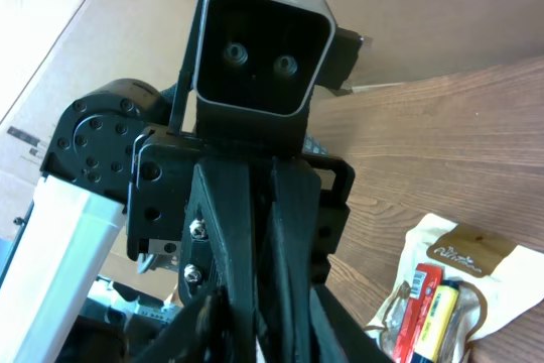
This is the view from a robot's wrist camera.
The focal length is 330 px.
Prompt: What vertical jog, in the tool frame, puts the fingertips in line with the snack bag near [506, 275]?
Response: 151 mm down

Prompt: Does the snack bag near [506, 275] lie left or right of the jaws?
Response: Right

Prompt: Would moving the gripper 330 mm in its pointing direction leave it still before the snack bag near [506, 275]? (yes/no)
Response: No

